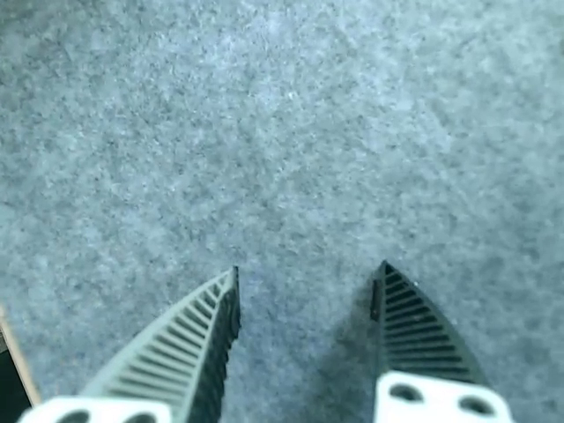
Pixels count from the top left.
Camera distance of the spot at (178,348)?
1: 2.2 inches
2: 3.5 inches
3: 5.8 inches
4: 1.3 inches
Answer: 2: 3.5 inches
Camera distance of the spot at (27,22)?
1: 3.0 inches
2: 6.3 inches
3: 0.7 inches
4: 1.4 inches
Answer: 2: 6.3 inches
Camera distance of the spot at (369,349)?
1: 2.7 inches
2: 12.4 inches
3: 5.8 inches
4: 1.2 inches
Answer: 3: 5.8 inches
